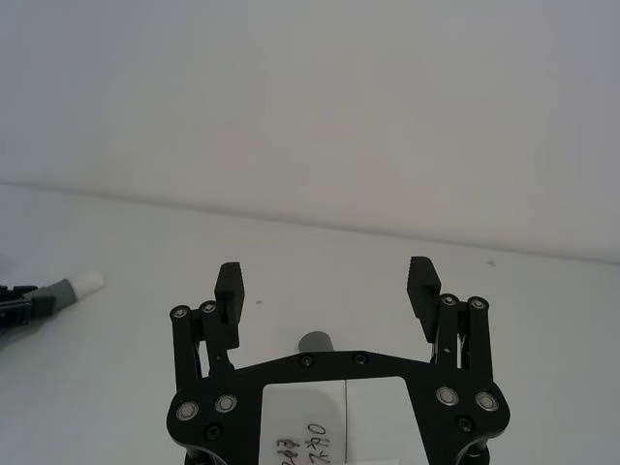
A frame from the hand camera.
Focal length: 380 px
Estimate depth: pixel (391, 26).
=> about 34.9 centimeters
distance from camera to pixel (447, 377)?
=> about 11.2 centimeters
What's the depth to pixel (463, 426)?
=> about 10.1 centimeters
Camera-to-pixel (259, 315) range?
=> about 34.7 centimeters
